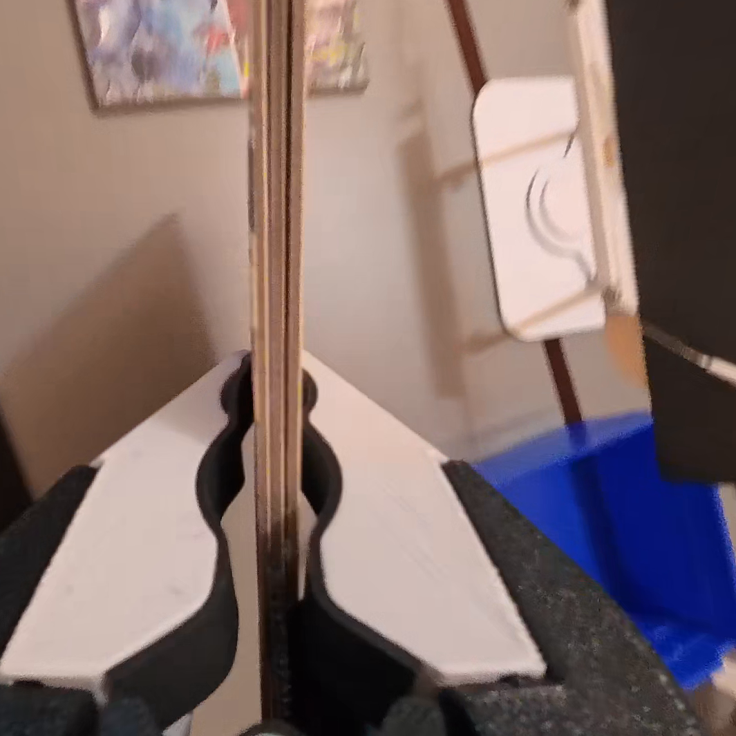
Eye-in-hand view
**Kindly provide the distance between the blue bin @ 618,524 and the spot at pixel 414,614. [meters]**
approx. 0.559 m

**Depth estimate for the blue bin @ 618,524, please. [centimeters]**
approx. 56.7 cm

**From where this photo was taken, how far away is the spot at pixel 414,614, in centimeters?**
approx. 6.9 cm

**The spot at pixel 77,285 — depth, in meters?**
approx. 0.383 m

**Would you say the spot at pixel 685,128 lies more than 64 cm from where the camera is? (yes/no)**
no

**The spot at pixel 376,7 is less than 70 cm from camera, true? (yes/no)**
yes

